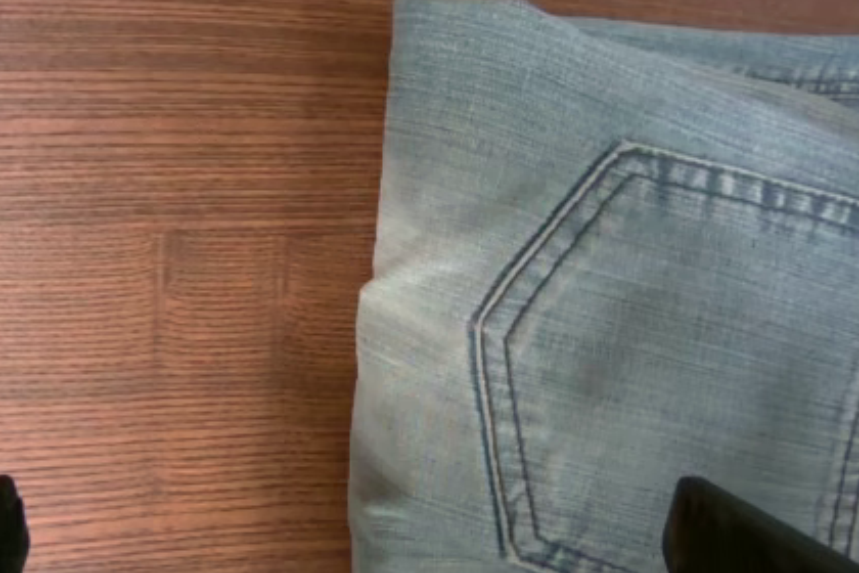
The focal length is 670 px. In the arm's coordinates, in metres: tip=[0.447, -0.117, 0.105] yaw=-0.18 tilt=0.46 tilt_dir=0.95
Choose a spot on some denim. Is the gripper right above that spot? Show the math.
Denim: at (684, 293)
Where the gripper would land: (269, 366)
Error right in the image ≈ 0.112 m
Error up in the image ≈ 0.026 m
Image right, in the arm's axes = (cos(yaw), sin(yaw)) = (cos(-0.18), sin(-0.18)) = (0.984, -0.179)
Image up, in the arm's axes = (-sin(yaw), cos(yaw)) = (0.179, 0.984)
Move = error right * image right + error up * image up = 0.112 * (0.984, -0.179) + 0.026 * (0.179, 0.984) = (0.115, 0.006) m
New position = tip + move = (0.447, -0.117) + (0.115, 0.006) = (0.562, -0.111) m
Length of the move = sqrt(0.115^2 + 0.006^2) = 0.115 m
Lined up (within 0.02 m)? 0.115 >= 0.02, so no
